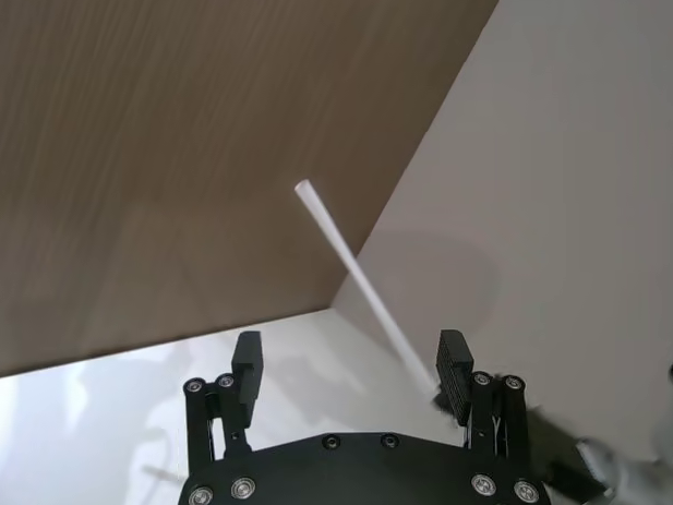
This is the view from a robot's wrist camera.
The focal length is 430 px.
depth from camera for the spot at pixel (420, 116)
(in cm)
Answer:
71.7 centimeters.
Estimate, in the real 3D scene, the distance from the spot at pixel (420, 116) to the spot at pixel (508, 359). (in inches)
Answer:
16.2 inches.
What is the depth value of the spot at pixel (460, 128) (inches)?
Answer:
26.6 inches.
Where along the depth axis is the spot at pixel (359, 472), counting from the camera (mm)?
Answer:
123 millimeters.
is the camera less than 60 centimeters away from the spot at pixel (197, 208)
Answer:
Yes.
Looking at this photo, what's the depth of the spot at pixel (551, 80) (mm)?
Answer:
590 millimeters.
